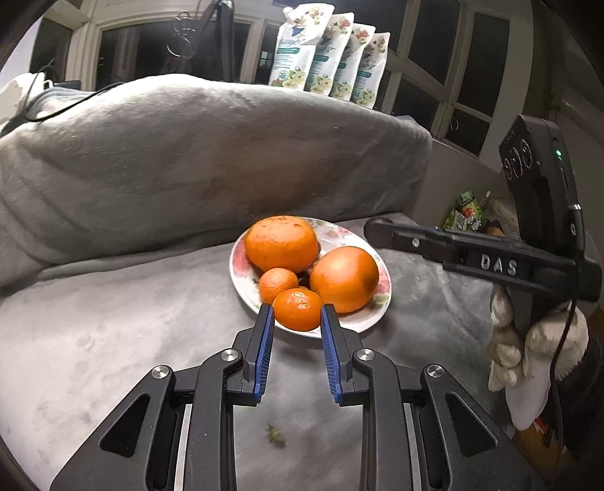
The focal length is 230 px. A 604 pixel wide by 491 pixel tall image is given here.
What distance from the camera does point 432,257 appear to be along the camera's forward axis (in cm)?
12.4

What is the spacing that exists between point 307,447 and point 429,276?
0.959 feet

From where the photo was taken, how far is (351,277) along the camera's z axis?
7.99 inches

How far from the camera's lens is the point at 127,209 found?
188 mm

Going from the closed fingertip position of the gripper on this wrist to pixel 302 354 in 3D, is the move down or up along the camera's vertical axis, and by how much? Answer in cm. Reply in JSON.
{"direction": "down", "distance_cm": 5.9}

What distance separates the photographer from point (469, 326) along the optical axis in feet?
0.79

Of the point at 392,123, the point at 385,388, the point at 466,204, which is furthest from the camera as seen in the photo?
the point at 466,204

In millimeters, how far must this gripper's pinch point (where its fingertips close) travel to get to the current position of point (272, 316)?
21

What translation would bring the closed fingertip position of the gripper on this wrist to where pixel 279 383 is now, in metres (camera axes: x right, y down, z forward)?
(-0.015, 0.076, 0.040)

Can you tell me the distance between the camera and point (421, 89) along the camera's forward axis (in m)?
1.18

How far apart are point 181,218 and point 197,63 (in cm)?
24.7

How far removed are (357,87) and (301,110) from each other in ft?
1.09

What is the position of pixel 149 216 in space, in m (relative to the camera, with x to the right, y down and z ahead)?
(-0.157, -0.037, 0.208)

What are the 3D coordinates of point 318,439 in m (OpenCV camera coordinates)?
(0.016, 0.145, 0.134)

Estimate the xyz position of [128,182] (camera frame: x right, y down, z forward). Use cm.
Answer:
(-16.3, -6.6, 17.3)

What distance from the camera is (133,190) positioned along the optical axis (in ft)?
0.59

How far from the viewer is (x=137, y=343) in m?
0.16

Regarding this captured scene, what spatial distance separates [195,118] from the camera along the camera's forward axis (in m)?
0.17

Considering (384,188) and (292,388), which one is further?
(384,188)

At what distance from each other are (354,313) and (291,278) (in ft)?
0.25

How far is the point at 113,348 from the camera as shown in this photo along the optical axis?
148mm

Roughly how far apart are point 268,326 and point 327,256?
5.22 inches

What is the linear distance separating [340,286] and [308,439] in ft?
0.44

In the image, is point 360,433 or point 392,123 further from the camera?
point 392,123

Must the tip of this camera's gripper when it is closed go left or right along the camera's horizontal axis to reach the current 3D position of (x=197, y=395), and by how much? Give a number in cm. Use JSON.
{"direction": "left", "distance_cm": 3.1}

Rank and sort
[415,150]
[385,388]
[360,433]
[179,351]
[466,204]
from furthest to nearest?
[466,204] → [415,150] → [179,351] → [360,433] → [385,388]

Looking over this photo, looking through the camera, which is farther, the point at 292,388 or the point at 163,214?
the point at 163,214
